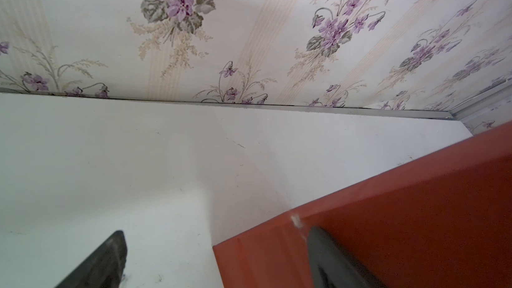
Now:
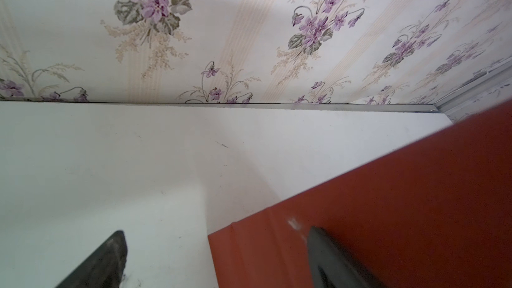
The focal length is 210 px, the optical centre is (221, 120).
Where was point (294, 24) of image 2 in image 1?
[314, 26]
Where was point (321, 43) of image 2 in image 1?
[339, 45]
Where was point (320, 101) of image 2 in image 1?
[334, 105]
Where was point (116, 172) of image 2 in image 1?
[137, 168]
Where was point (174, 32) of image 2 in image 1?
[196, 31]
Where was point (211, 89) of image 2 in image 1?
[227, 89]
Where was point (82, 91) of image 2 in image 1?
[104, 87]
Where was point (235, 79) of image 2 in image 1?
[251, 80]
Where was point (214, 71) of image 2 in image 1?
[232, 71]
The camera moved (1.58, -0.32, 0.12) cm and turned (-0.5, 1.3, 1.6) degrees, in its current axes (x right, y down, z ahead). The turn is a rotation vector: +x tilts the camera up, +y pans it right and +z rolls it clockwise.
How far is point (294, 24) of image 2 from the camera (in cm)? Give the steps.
In image 1: (314, 26)
Lens distortion: small, but non-square pixels can throw off triangulation
Estimated depth ≈ 26.9 cm
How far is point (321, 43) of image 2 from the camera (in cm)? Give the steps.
In image 1: (339, 45)
Lens distortion: small
Without the rotation = (339, 45) rotated by (0.5, -1.3, -1.6) degrees = (331, 41)
Parallax in x = 331 - 321 = 10 px
Pixels from centre = 331 - 221 = 110 px
Depth = (focal length · move right - pixels from centre · move ahead) / parallax = (210 · 1.58 - 110 · 0.12) / 10 = (331.8 - 13.2) / 10 = 318.6 / 10 = 31.9 cm
